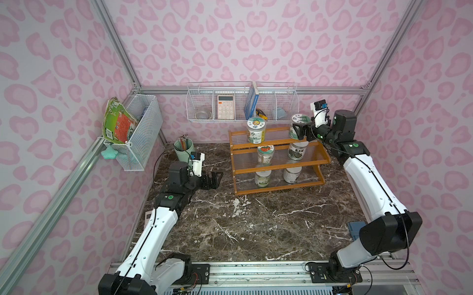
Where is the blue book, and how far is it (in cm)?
(252, 98), 87.3 cm
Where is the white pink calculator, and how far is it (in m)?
(226, 110), 0.961 m
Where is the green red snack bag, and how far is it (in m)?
(118, 125), 0.751 m
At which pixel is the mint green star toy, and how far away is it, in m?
(109, 153), 0.637 m
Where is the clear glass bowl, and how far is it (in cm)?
(202, 114), 97.2 cm
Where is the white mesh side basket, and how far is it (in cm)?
(133, 154), 73.8 cm
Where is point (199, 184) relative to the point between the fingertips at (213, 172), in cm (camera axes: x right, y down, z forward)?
-3.4, 3.4, -10.9
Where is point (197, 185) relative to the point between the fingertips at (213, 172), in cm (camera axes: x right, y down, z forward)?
-4.0, 3.6, -12.0
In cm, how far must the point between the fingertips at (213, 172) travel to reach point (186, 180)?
19.1
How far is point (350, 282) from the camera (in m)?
0.72
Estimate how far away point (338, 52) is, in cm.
86.1
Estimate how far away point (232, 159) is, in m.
0.91
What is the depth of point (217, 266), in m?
0.78
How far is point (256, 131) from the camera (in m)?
0.76
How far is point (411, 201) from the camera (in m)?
0.77
